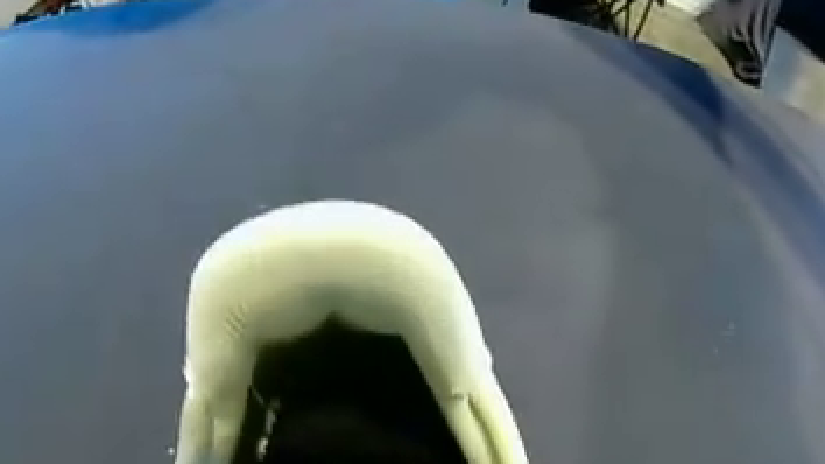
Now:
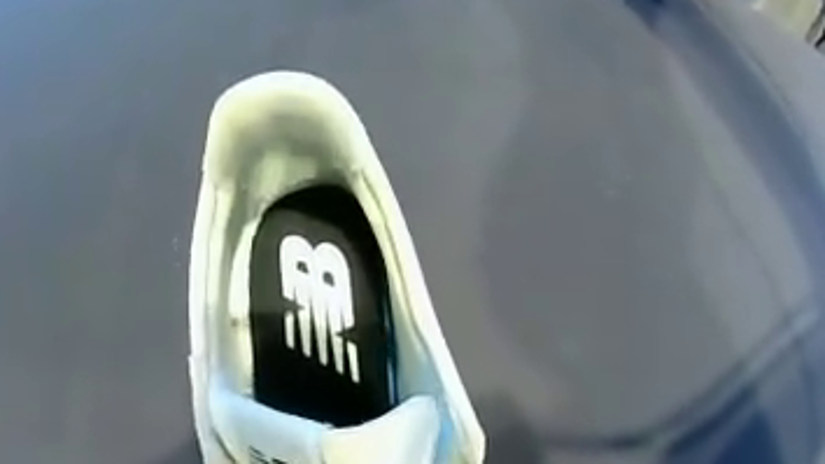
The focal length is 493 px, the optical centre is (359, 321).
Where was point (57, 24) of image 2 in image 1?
[50, 135]
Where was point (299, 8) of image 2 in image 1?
[330, 132]
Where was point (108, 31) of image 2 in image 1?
[104, 149]
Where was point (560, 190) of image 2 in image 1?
[655, 357]
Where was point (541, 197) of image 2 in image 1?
[635, 368]
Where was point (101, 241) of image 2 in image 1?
[72, 418]
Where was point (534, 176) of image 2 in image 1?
[625, 342]
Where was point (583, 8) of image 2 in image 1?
[648, 129]
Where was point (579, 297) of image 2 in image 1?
out of view
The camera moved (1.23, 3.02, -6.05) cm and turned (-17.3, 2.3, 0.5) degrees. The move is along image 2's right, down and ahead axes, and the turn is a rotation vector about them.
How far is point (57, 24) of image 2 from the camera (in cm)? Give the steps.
Same point in image 1: (50, 135)
Lens distortion: too large to triangulate
Depth by eye ≈ 25.9 cm
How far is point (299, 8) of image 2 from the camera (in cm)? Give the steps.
Same point in image 1: (330, 132)
Lens distortion: too large to triangulate
Depth by eye ≈ 26.7 cm
